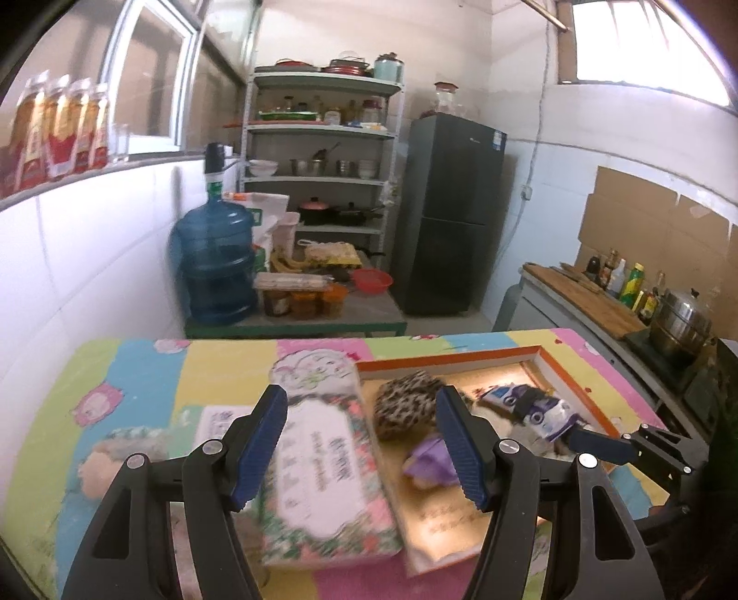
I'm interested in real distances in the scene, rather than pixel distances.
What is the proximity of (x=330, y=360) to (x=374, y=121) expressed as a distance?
202.1cm

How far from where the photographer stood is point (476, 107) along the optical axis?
182.2 centimetres

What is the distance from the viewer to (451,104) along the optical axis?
159.5cm

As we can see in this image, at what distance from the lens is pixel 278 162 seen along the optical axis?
1.74 m

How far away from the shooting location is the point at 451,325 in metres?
2.06

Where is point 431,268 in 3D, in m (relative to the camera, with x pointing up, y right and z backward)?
(0.329, 0.474, -1.939)

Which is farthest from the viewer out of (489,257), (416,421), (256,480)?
(489,257)

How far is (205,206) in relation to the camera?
0.75m

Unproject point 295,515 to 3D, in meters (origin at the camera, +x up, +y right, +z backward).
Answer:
(-0.120, -0.041, -0.138)

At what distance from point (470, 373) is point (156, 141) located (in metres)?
1.08

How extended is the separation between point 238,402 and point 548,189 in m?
1.99

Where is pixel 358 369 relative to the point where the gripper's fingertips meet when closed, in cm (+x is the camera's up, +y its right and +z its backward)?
(-2.4, -0.6, -18.0)

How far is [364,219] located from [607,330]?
5.363 feet

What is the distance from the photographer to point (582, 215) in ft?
3.96

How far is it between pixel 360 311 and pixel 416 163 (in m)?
1.32

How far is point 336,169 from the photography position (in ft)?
6.19

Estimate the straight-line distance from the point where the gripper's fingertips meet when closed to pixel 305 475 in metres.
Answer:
0.09

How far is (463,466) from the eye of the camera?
8.1cm

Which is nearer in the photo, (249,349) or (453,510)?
(453,510)

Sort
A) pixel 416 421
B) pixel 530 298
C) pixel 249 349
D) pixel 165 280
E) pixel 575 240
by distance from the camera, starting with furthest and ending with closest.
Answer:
pixel 575 240 > pixel 530 298 > pixel 165 280 > pixel 249 349 > pixel 416 421

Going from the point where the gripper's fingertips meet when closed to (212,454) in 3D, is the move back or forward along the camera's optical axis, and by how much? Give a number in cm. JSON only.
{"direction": "back", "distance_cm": 6.2}

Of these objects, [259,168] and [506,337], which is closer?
[506,337]

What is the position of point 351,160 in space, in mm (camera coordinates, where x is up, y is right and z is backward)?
(1154, -96, -1900)

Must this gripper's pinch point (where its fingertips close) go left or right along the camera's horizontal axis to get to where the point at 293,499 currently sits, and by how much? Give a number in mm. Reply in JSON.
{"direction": "left", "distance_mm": 44}

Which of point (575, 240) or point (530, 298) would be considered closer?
point (530, 298)

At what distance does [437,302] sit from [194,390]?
1.97 metres

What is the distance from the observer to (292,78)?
1.29 metres
